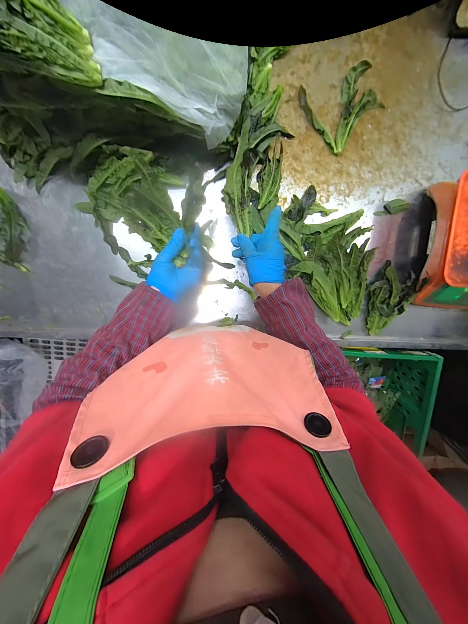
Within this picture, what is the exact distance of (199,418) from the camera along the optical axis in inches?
6.46

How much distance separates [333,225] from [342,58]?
0.379m

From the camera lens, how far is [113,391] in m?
0.219

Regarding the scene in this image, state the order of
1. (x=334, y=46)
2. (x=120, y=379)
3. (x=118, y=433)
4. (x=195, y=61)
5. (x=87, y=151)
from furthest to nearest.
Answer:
1. (x=334, y=46)
2. (x=87, y=151)
3. (x=195, y=61)
4. (x=120, y=379)
5. (x=118, y=433)

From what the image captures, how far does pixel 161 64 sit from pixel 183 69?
0.140ft

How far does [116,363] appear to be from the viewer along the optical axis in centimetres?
31.0

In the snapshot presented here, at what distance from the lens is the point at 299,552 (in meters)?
0.101

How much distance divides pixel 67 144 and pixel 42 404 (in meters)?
0.495

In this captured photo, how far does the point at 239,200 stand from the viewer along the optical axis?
0.362 metres

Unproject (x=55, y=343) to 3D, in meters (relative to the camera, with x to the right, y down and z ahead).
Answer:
(-0.648, 0.118, 0.745)

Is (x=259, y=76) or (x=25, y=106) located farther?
(x=259, y=76)

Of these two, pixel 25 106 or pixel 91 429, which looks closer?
pixel 91 429

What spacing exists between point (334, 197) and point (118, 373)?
1.955 ft

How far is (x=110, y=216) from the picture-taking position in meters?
0.488

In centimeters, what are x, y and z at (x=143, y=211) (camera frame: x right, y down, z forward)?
(-15.9, -17.6, 36.1)

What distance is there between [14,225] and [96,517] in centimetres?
64.8

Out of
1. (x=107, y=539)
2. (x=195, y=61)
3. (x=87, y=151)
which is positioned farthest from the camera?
(x=87, y=151)

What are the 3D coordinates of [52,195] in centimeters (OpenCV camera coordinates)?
(-43.6, -27.8, 49.5)

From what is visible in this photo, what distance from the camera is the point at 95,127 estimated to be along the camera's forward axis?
0.391 m

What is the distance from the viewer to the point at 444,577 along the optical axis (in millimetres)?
127

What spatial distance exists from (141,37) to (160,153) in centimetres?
17.4

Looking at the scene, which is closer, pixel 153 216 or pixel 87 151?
pixel 153 216

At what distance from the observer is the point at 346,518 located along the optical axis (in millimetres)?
137
